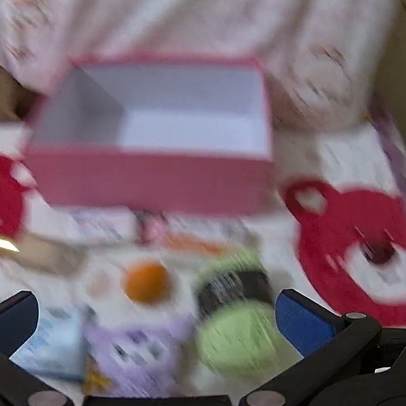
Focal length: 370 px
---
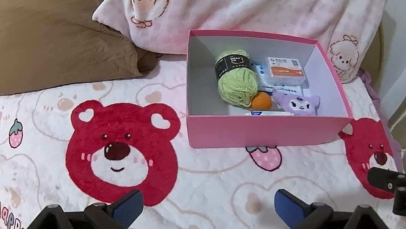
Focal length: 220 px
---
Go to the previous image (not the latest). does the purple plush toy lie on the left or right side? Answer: Left.
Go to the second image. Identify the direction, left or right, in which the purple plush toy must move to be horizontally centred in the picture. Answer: Left.
